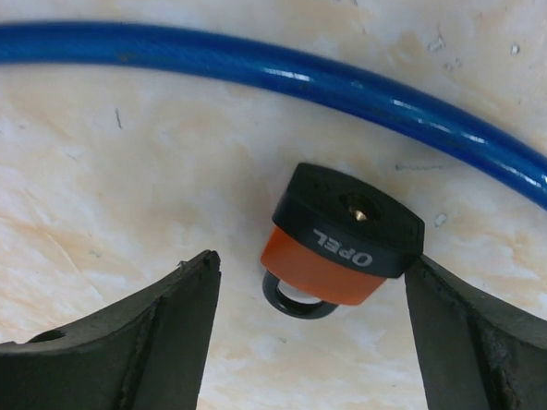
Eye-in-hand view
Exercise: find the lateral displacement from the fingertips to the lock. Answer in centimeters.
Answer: Right: 1.0 cm
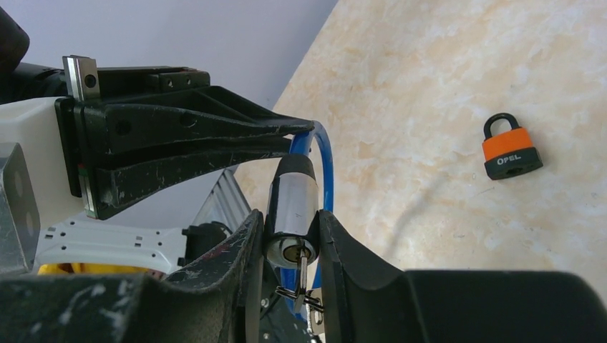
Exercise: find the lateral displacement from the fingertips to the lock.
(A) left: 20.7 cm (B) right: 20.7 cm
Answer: B
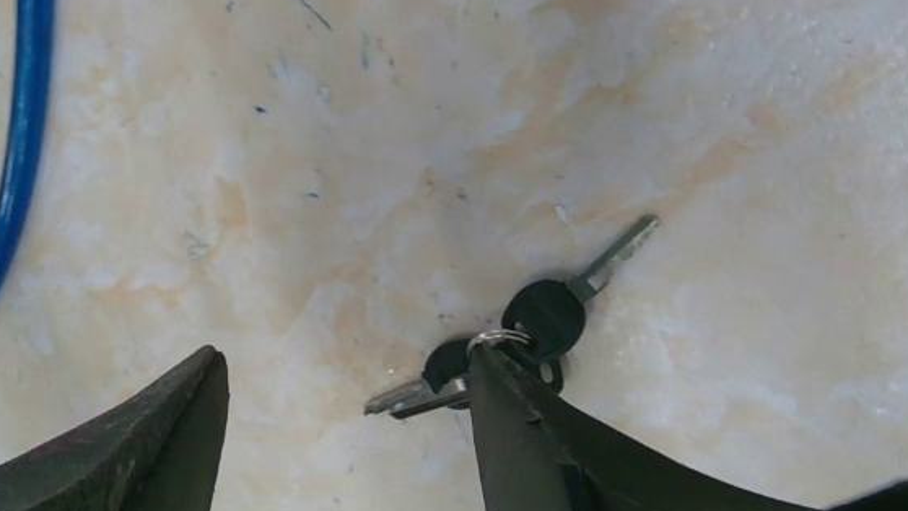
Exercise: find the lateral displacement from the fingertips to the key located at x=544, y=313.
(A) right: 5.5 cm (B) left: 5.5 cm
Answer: A
